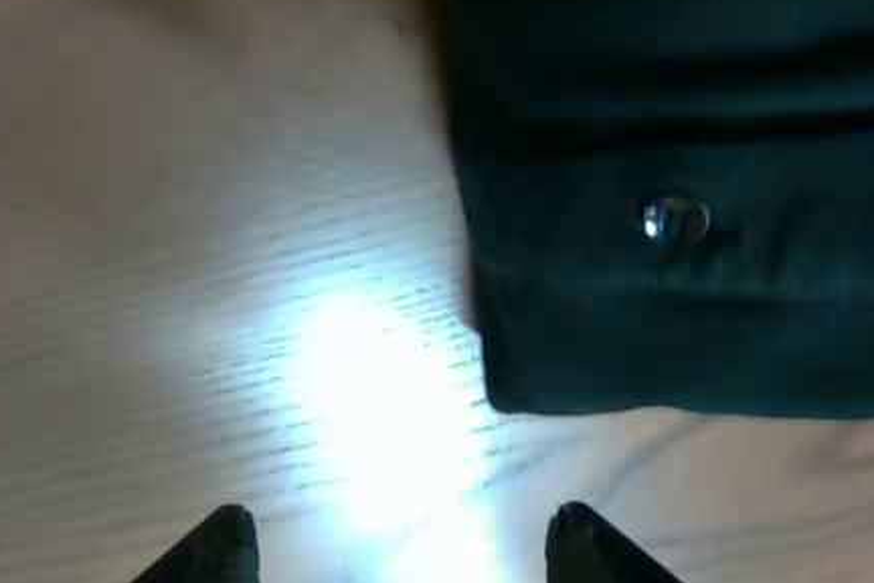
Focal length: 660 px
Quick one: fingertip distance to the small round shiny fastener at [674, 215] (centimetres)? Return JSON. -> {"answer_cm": 11.4}
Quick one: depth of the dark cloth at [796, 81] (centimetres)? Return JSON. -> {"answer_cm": 16.3}
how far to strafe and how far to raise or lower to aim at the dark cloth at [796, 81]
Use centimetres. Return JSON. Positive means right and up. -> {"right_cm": 9.9, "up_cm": 5.1}
